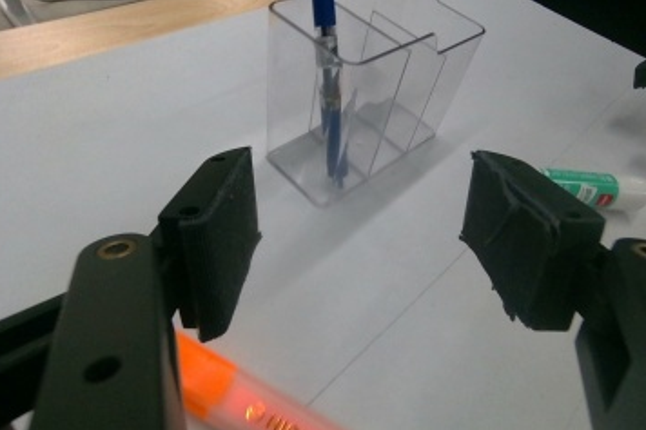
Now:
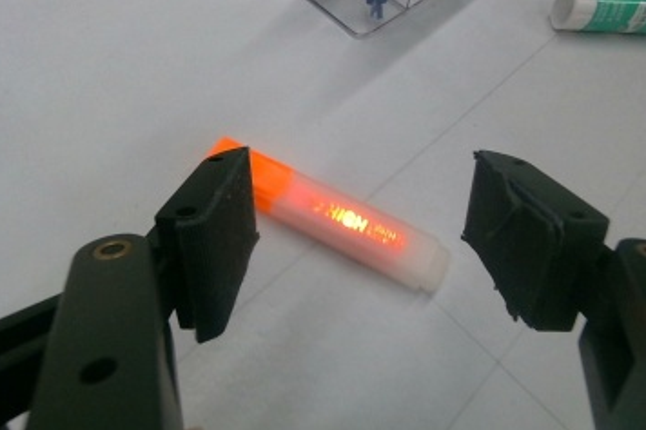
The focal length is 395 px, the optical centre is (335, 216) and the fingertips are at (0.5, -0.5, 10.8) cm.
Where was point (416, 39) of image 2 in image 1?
[376, 208]
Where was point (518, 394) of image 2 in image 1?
out of view
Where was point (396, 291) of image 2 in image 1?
out of view
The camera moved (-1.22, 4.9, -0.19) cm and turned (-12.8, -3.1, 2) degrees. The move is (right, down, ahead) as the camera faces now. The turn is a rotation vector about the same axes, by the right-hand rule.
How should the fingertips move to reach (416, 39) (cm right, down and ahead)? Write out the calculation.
In image 1: (376, 208)
Lens distortion: small
With the camera's turn undone = (376, 208) rotated by (12.8, 3.1, -2) degrees = (398, 116)
Shift in y = 116 − 39 = 77 px
Pixels from centre = 116 − 216 = -100 px
Depth = (focal length × move down − pixels from centre × move ahead) ÷ shift = (395 × 4.9 − (-100) × (-0.19)) ÷ 77 = (1935.5 − 19) ÷ 77 = 1916.5 ÷ 77 = 24.9 cm
Right of the camera = (x − centre x) × depth ÷ focal length = (416 − 335) × 24.9 ÷ 395 = 5.1 cm
Down from the camera = (y − centre y) × depth ÷ focal length = (39 − 216) × 24.9 ÷ 395 = -11.2 cm
From the fingertips = (right, down, depth) − fingertips = (5.1, -11.2, 24.9) − (0.5, -0.5, 10.8) = (4.6, -10.7, 14.1) cm
Between the fingers? no
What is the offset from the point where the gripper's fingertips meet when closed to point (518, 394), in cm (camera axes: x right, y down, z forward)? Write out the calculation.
In image 1: out of view, so can't triangulate
Depth by eye ≈ 16.4 cm
Right of the camera = (x − centre x) × depth ÷ focal length = (518 − 335) × 16.4 ÷ 395 = 7.6 cm
Down from the camera = (y − centre y) × depth ÷ focal length = (394 − 216) × 16.4 ÷ 395 = 7.4 cm
From the fingertips = (right, down, depth) − fingertips = (7.6, 7.4, 16.4) − (0.5, -0.5, 10.8) = (7.1, 7.9, 5.6) cm
Between the fingers? no
